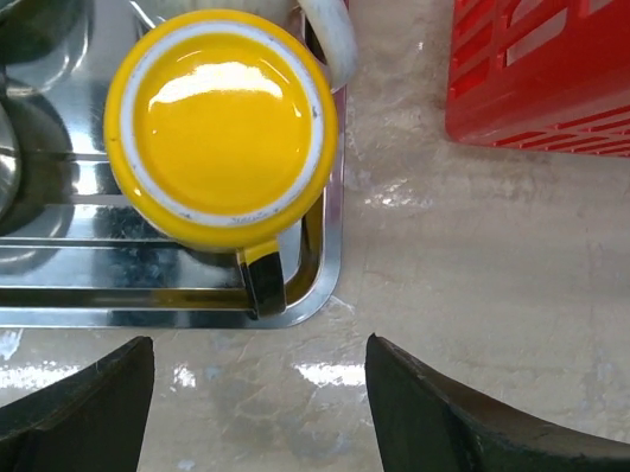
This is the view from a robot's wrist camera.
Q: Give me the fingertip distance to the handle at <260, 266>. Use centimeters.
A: Roughly 4.0 centimeters.
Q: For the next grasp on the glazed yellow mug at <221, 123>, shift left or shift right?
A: left
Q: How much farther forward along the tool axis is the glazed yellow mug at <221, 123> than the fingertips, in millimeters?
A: 61 millimeters along the approach axis.
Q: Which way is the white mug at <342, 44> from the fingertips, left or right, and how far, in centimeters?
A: Estimate: 3.2 centimeters to the right.
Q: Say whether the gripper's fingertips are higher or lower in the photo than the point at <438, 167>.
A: In the photo, the gripper's fingertips appear lower than the point at <438, 167>.
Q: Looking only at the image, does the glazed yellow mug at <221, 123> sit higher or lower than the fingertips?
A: In the image, the glazed yellow mug at <221, 123> appears higher than the fingertips.
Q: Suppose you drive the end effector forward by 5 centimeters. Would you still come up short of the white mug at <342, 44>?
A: yes
